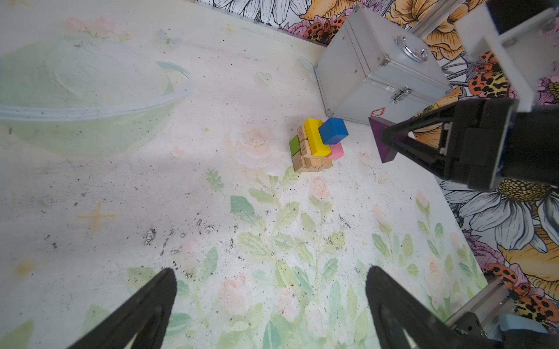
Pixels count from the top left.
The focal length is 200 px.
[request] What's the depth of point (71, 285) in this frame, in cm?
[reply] 20cm
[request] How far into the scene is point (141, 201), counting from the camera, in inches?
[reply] 10in
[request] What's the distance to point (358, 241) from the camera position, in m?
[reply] 0.37m
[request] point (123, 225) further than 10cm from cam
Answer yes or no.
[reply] Yes
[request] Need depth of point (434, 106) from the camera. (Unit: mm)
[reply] 658mm
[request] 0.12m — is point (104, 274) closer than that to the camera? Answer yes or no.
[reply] No
